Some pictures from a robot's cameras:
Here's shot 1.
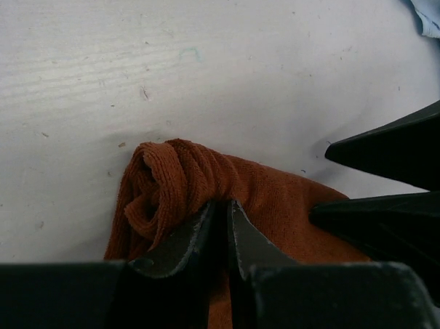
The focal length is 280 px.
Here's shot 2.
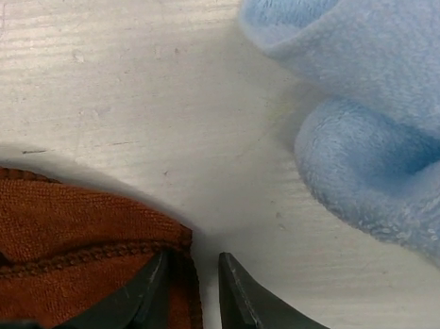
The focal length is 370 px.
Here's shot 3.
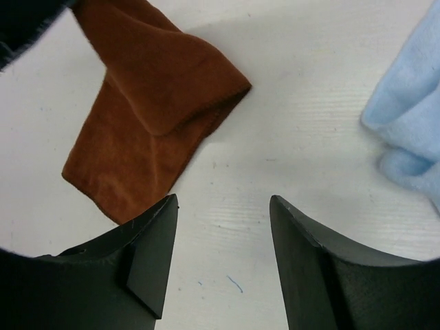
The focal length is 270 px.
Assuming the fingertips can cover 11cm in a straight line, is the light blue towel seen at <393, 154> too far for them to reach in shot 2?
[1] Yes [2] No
2
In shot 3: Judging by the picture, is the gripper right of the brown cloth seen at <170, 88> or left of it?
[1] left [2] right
2
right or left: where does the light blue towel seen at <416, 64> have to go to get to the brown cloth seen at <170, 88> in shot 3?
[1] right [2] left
2
